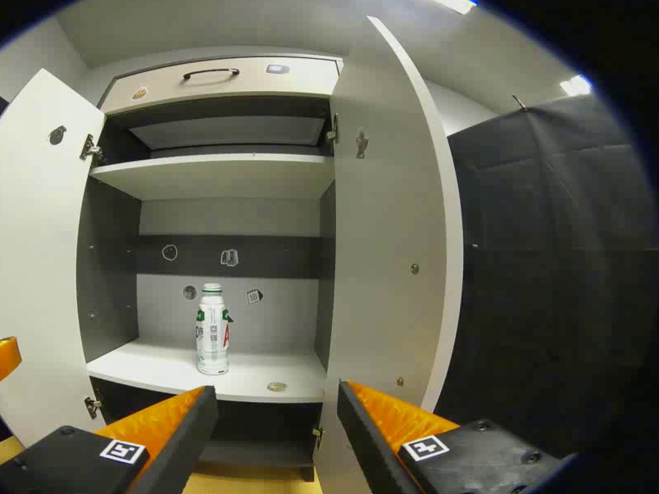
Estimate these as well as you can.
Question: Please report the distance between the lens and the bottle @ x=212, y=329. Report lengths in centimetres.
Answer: 42.3

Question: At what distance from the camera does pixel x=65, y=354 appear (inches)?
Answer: 9.2

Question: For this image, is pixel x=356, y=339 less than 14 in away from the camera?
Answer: yes

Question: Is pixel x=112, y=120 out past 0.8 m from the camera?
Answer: no

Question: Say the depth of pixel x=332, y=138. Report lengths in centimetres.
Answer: 41.6

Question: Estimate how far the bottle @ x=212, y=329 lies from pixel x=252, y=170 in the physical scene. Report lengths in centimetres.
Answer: 34.5

